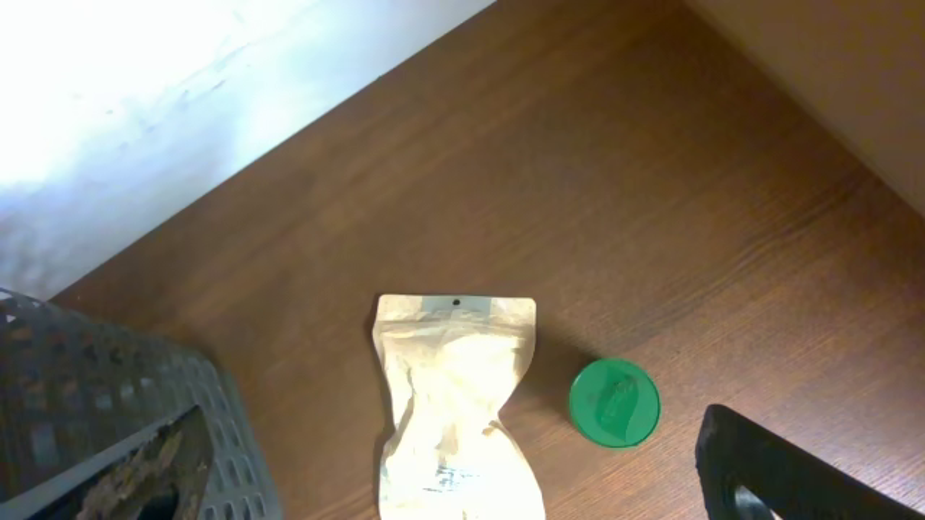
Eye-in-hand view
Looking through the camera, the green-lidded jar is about 34.7 cm away.
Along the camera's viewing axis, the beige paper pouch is 43.1 cm out.
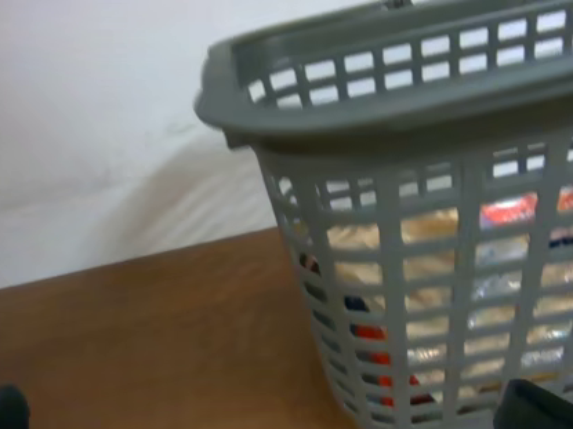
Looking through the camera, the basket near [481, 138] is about 16.1 cm away.
